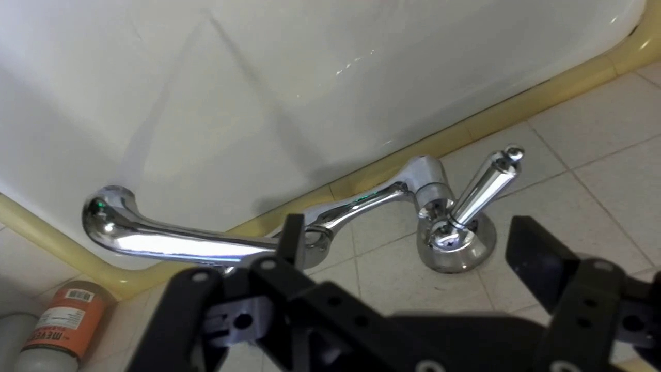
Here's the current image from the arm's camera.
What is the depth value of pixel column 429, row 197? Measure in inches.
10.4 inches

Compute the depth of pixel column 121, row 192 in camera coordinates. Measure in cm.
21.3 centimetres

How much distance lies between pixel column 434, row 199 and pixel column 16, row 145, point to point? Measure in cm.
52.8 centimetres

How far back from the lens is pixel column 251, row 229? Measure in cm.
50.2 centimetres

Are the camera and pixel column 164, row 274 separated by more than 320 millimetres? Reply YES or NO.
YES

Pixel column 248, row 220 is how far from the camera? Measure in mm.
513 millimetres

